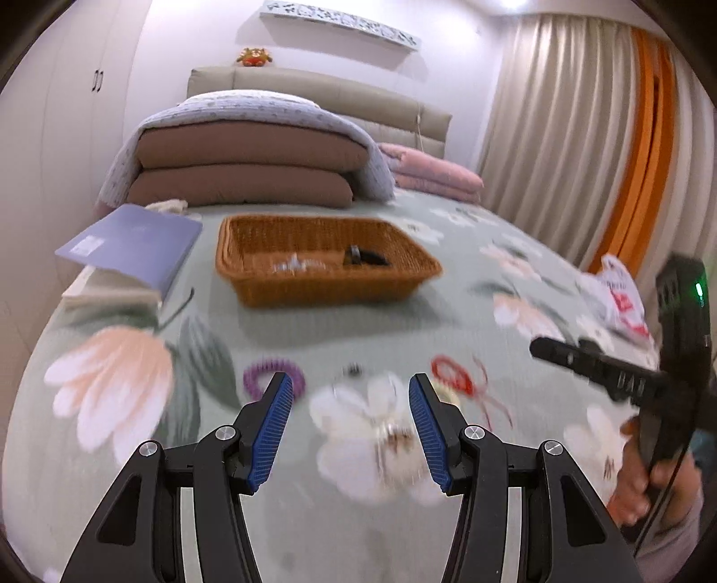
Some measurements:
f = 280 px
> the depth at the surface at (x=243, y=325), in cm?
29.0 cm
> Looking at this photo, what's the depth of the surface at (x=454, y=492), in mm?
62 mm
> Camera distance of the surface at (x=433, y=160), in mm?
1342 mm
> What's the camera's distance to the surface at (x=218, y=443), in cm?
6.8 cm
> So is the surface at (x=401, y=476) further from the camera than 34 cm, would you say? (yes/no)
No
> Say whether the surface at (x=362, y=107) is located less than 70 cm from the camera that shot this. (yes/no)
No
